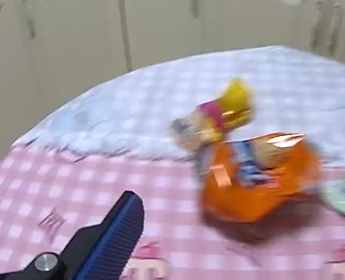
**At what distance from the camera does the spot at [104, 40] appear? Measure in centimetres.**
126.0 cm

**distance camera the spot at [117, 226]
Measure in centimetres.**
10.1 cm

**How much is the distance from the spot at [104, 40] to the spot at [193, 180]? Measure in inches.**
43.5 in

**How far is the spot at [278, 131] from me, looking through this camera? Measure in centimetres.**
31.7 cm

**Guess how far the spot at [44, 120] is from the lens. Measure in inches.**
14.3 in

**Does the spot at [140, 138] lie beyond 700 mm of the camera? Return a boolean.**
false

